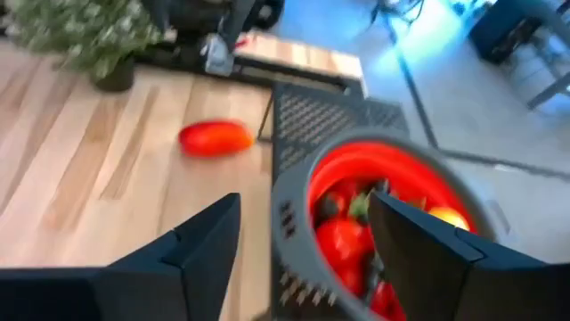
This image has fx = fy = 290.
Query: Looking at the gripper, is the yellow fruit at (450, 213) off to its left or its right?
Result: right
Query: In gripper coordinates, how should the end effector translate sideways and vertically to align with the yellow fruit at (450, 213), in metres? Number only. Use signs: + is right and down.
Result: 0.157, 0.097
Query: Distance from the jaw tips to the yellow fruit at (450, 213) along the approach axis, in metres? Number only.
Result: 0.157
